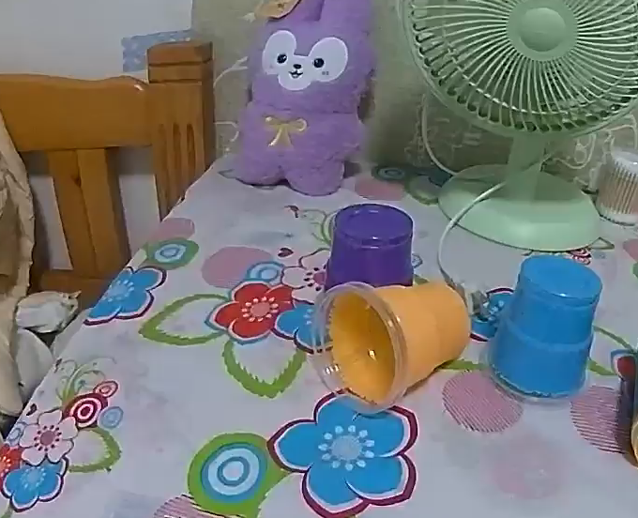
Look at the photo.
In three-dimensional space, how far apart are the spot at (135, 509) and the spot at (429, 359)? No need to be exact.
7 inches.
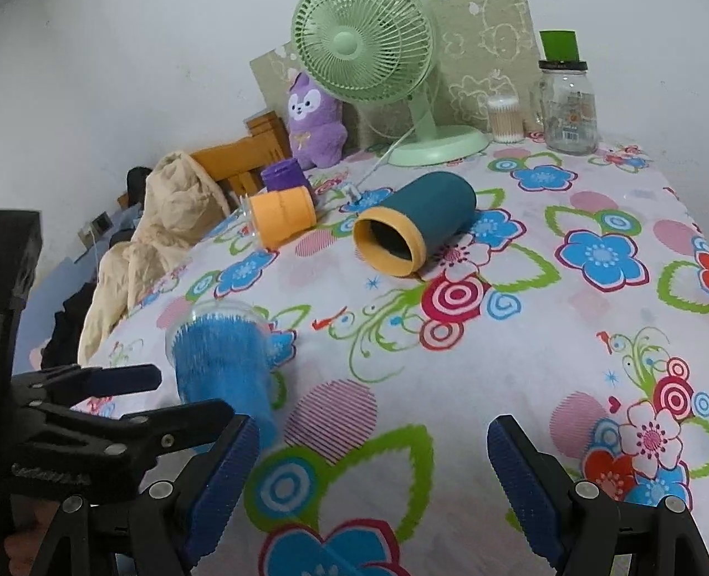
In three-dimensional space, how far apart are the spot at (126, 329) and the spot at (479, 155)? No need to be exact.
23 inches.
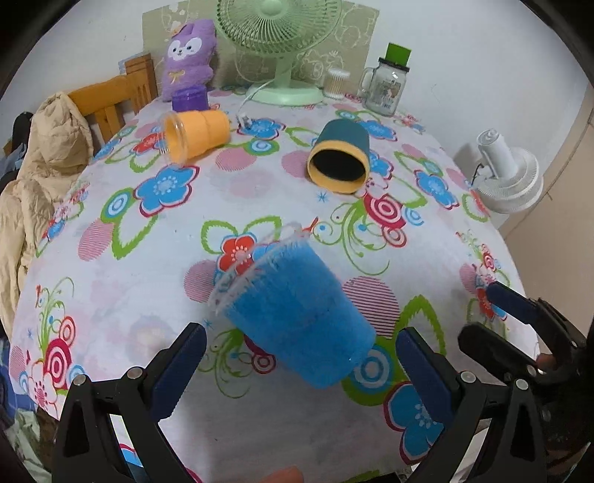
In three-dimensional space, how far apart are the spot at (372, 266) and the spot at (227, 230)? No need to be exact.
5 inches.
